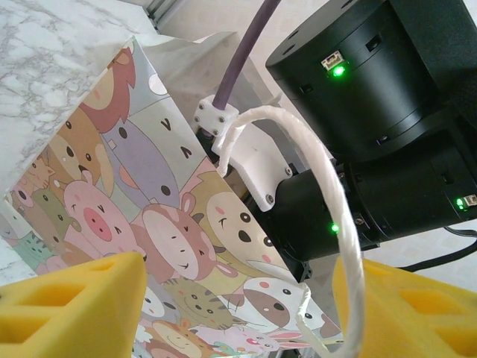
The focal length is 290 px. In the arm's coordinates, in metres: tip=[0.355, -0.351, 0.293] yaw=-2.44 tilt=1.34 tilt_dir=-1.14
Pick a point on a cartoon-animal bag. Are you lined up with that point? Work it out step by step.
Cartoon-animal bag: pixel (124, 179)
Going straight down, the gripper lands: left of the picture
Error right in the picture ≈ -0.018 m, ignoring height (the point only appears right of the landing spot because of the viewpoint)
Error up in the picture ≈ 0.067 m
Picture right, in the arm's axes = (cos(yaw), sin(yaw)) = (cos(-2.44), sin(-2.44)) = (-0.764, -0.645)
Picture up, in the arm's axes = (-sin(yaw), cos(yaw)) = (0.645, -0.764)
Move = error right × picture right + error up × picture up = -0.018 × (-0.764, -0.645) + 0.067 × (0.645, -0.764) = (0.057, -0.040) m
Target = tip + move = (0.355, -0.351) + (0.057, -0.040) = (0.412, -0.391) m
Length of the move = √(0.057² + (-0.040)²) = 0.070 m
Lined up (within 0.02 m)? 0.070 ≥ 0.02, so no
